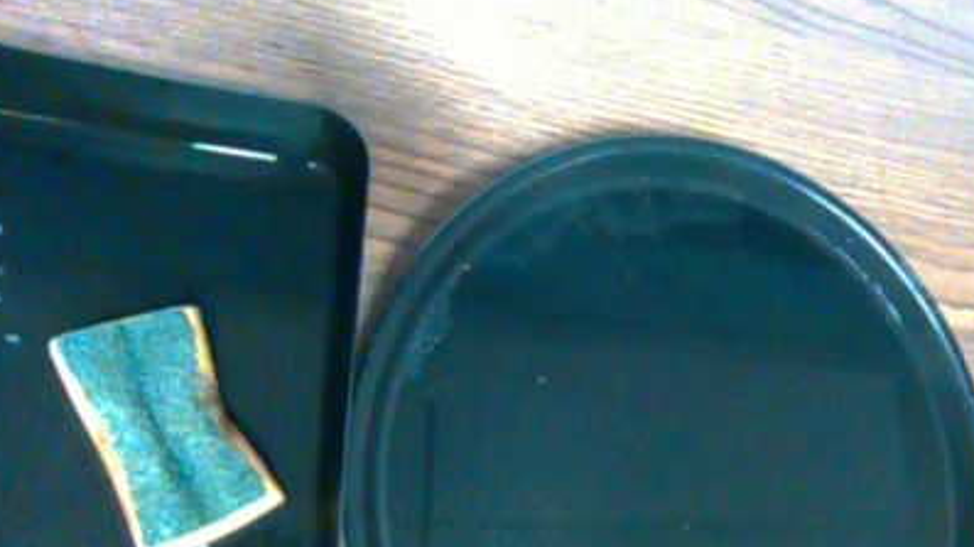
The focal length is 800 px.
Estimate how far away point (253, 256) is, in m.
0.353
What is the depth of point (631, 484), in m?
0.397
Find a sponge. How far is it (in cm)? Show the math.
Position in the image: (197, 489)
Edges: (120, 320), (216, 538)
Size in the image = √((216 - 120)² + (538 - 320)²) = 238 px
True size ≈ 9.1 cm
Distance from the camera = focal length × true size / size in the image = 800 × 9.1 / 238 = 30.6 cm
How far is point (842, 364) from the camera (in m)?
0.458
